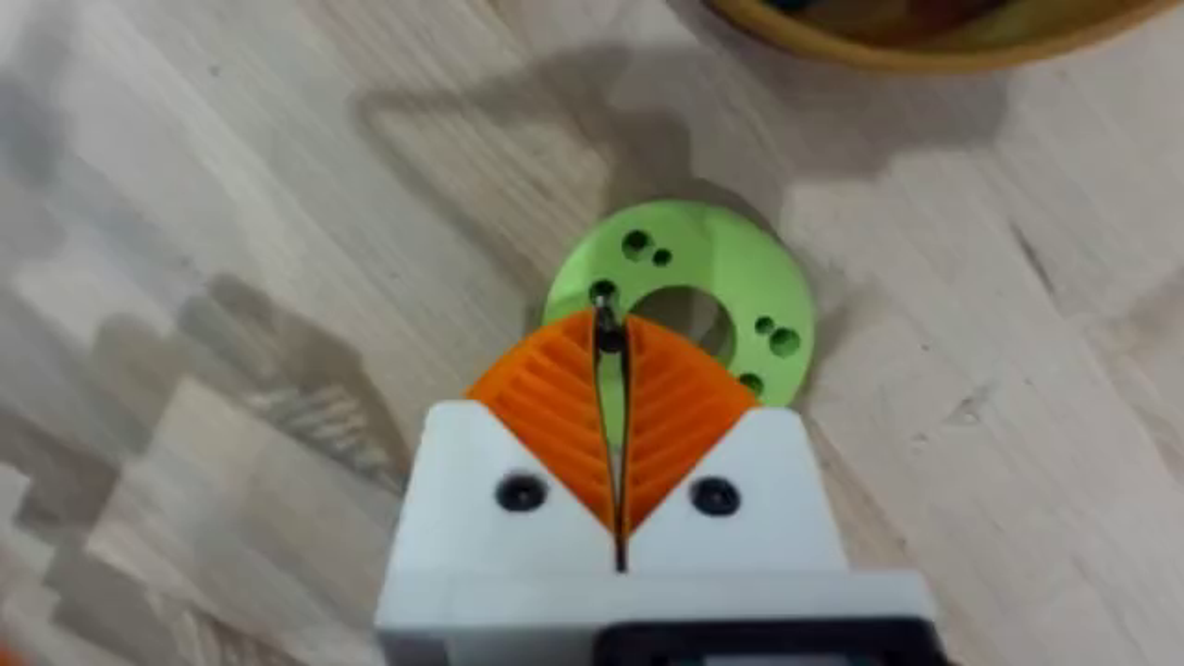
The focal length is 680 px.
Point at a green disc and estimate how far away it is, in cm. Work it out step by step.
Position in the image: (672, 243)
Opposite edges: (579, 244), (813, 332)
Size in pixels = √((813 − 579)² + (332 − 244)²) = 250 px
Physical size ≈ 8.0 cm
Depth = focal length × physical size / size in pixels = 680 × 8.0 / 250 = 21.8 cm
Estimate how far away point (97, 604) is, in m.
0.283
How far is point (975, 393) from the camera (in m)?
0.242
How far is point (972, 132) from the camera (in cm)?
21.5
